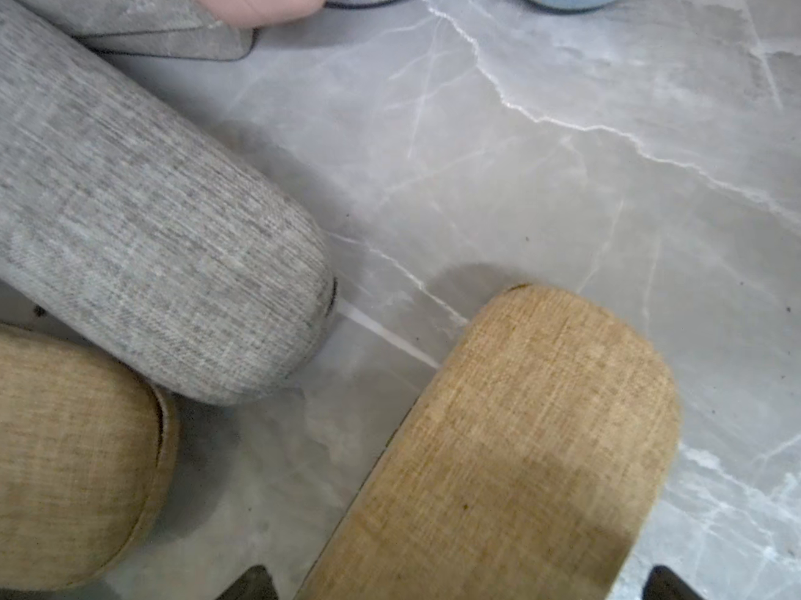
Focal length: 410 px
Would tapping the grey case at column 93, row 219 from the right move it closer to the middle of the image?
no
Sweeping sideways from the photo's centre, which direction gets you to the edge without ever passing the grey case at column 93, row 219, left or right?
right
